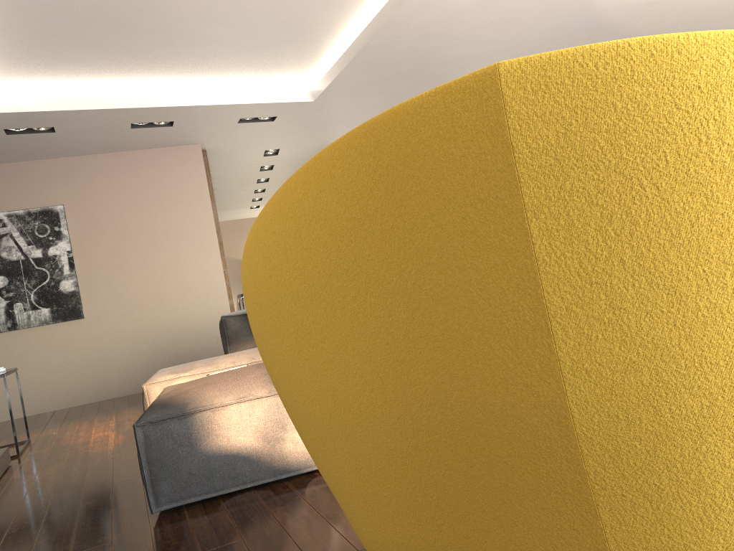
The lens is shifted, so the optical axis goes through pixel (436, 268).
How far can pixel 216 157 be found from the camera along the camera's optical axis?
760 centimetres

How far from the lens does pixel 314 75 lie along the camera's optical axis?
5824 mm

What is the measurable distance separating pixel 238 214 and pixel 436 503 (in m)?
13.0

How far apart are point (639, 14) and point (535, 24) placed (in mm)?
914

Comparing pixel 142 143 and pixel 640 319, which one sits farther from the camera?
pixel 142 143

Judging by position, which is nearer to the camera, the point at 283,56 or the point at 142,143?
the point at 283,56

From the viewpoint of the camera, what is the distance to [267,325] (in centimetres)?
111

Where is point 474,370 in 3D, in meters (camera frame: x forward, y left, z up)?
(0.84, -0.05, -0.13)

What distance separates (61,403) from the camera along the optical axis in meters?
6.30

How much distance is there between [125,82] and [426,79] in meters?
2.59

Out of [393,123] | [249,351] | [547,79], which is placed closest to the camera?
[547,79]

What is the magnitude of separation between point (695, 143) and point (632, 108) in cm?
8

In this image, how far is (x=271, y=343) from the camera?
1.12 m

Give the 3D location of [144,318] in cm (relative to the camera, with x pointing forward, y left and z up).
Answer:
(657, 304, -52)

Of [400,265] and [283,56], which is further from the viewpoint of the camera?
[283,56]

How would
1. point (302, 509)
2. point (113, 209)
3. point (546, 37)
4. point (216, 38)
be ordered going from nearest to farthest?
point (302, 509) < point (216, 38) < point (546, 37) < point (113, 209)

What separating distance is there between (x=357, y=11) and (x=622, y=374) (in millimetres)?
4379

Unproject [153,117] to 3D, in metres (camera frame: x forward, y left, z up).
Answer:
(5.61, 2.52, 1.35)

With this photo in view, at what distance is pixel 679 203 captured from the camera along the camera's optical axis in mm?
704

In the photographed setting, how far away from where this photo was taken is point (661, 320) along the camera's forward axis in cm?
74

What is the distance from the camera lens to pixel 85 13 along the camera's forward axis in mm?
3921

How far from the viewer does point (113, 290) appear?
21.3ft

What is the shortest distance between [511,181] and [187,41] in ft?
15.0
